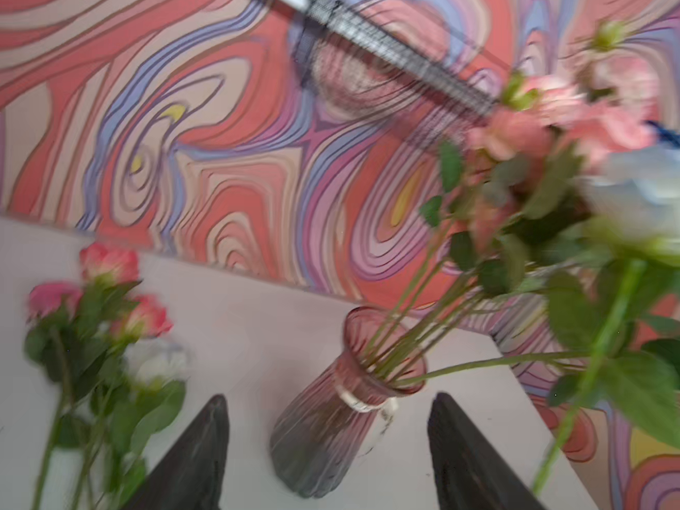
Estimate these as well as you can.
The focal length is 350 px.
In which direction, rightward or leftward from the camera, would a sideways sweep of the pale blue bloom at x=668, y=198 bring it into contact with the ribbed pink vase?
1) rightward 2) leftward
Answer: 2) leftward
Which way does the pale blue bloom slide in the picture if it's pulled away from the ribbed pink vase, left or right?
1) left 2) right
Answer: 2) right
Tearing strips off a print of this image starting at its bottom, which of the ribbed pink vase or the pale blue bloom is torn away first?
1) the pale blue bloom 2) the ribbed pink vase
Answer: 2) the ribbed pink vase
